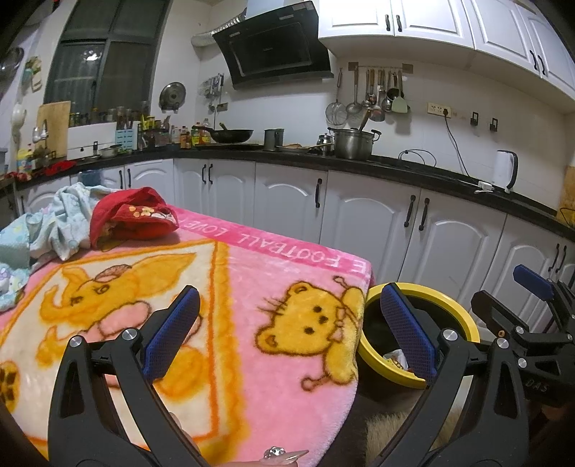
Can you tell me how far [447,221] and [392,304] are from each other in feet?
2.63

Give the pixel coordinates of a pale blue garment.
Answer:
(61, 223)

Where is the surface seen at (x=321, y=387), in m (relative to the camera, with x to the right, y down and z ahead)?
(0.034, 0.159, 0.177)

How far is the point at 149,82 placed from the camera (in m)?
1.49

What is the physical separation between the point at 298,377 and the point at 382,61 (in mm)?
1596

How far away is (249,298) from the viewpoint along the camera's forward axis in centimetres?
31.0

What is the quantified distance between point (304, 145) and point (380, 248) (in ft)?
3.13

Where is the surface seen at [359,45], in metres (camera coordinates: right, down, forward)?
(0.430, -1.092, 0.934)

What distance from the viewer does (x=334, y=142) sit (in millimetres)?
1146

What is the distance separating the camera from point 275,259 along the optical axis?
42.6 cm

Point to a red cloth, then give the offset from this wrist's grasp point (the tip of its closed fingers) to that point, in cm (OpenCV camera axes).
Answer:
(137, 216), offset (-31.7, -6.1, 25.9)

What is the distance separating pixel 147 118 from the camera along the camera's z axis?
1552 millimetres

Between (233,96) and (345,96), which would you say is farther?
(233,96)

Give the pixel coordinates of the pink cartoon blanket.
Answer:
(252, 323)

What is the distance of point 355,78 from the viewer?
3.803 feet

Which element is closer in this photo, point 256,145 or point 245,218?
point 245,218

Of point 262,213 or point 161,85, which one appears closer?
point 262,213

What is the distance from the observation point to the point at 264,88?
5.025 feet

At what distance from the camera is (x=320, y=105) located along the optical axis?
1343 millimetres

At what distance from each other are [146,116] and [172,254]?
195.1 centimetres
